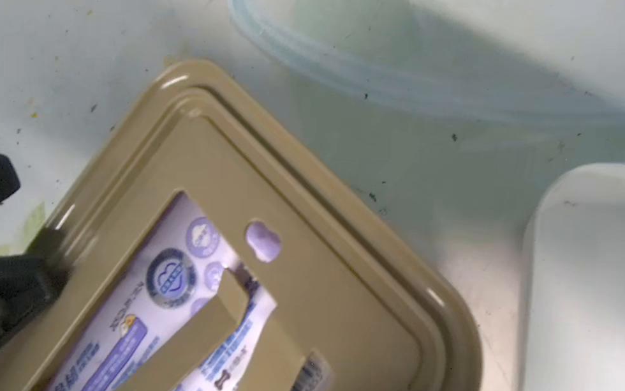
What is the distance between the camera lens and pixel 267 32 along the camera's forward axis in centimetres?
26.0

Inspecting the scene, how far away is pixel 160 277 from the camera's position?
0.140 meters

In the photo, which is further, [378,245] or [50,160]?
[50,160]

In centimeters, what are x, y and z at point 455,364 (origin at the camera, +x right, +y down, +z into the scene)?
(3.4, 3.7, 9.6)

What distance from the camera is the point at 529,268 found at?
0.183 metres

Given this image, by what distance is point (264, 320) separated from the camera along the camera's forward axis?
12.4 cm

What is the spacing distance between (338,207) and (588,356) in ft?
0.450

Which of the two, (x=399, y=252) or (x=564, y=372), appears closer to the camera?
(x=399, y=252)

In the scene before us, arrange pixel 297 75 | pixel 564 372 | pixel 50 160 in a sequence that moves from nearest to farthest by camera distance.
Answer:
pixel 564 372 → pixel 297 75 → pixel 50 160

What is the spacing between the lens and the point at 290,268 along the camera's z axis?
0.377ft

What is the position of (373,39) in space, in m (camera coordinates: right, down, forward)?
(0.034, -0.077, 0.233)

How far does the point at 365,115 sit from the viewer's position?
0.749 feet

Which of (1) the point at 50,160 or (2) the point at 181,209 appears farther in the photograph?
(1) the point at 50,160

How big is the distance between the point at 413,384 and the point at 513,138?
138 mm

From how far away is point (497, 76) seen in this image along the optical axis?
204 millimetres

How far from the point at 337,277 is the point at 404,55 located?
0.148 meters

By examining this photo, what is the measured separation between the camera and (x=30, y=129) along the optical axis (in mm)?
321

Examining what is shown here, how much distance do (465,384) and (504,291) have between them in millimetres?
106

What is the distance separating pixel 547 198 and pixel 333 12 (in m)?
0.147

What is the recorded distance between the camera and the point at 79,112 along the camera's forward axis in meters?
0.306

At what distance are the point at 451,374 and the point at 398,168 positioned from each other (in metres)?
0.132

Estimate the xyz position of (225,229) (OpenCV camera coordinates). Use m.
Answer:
(-0.023, 0.009, 0.124)

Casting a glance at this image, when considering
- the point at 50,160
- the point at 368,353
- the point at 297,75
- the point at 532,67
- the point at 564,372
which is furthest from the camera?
the point at 50,160
